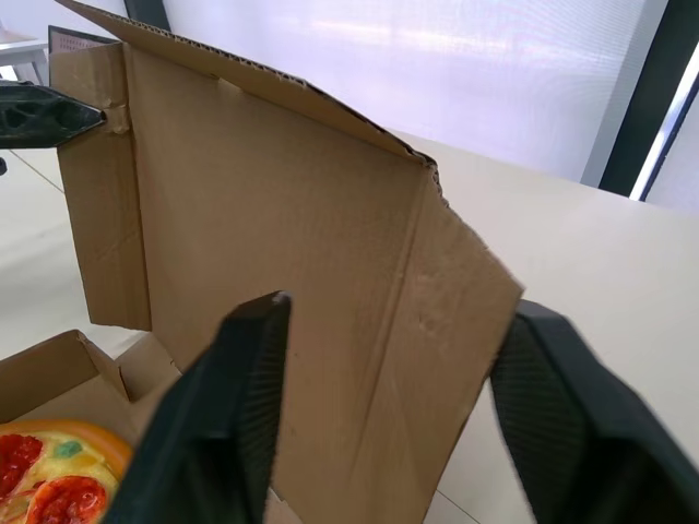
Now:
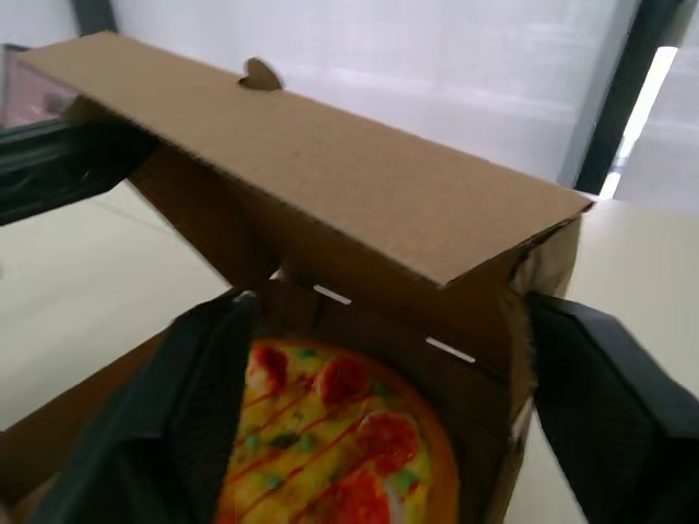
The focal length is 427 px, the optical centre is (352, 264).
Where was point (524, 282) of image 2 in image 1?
on the gripper
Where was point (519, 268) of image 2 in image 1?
on the gripper
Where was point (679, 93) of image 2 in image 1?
out of view
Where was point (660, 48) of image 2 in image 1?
out of view
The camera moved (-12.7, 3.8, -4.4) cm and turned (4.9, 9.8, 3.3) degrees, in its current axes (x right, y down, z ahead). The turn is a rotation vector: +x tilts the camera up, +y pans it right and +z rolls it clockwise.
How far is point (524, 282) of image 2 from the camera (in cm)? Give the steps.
Match in image 1: it moves with the camera, so can't triangulate
Depth by eye ~ 8.4 cm
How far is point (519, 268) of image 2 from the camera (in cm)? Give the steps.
Match in image 1: it moves with the camera, so can't triangulate
Depth by eye ~ 8.1 cm
